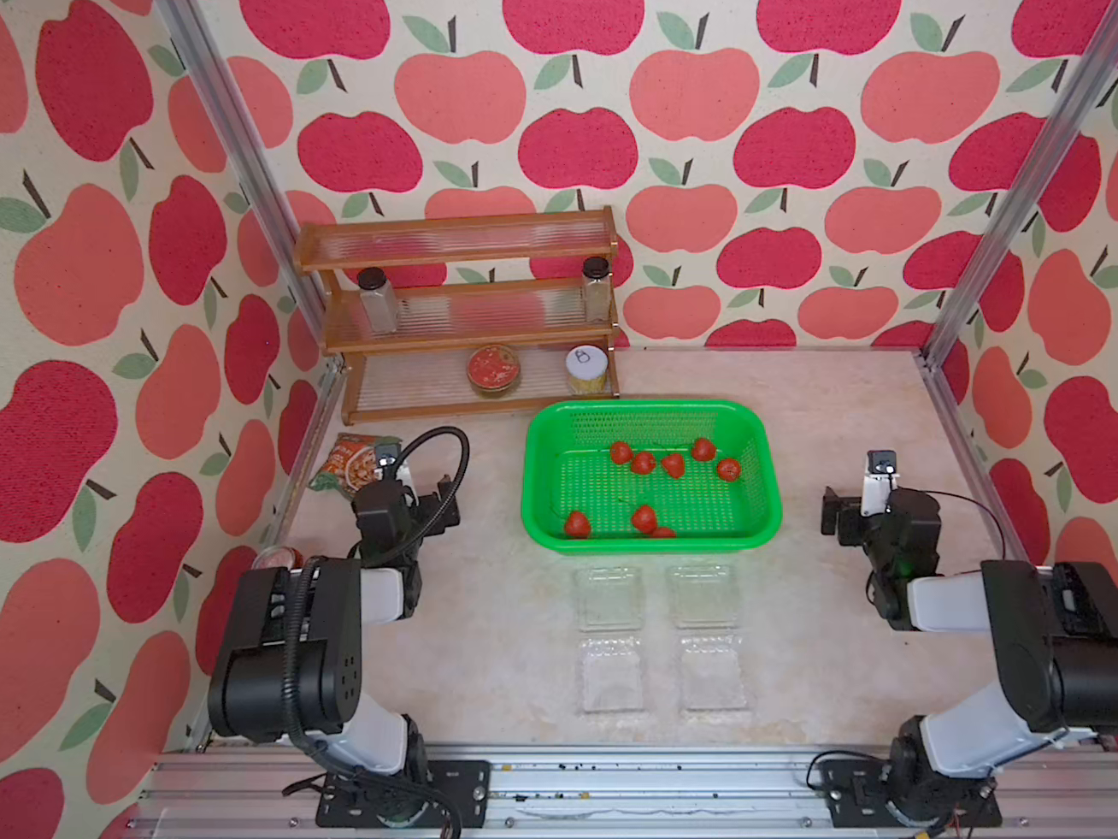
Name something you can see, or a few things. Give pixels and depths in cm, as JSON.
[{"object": "red gold round tin", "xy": [493, 370], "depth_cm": 113.8}, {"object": "spice jar on shelf", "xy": [597, 280], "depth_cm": 100.2}, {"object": "wooden shelf rack", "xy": [426, 316], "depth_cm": 116.8}, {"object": "left spice jar", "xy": [374, 285], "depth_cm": 98.4}]
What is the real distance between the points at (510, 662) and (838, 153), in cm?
90.4
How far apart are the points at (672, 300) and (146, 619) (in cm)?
93.2
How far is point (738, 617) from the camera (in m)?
0.89
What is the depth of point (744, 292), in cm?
117.8
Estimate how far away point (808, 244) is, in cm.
110.3
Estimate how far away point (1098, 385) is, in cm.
85.1
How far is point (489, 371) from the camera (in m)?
1.14
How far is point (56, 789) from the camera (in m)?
0.65
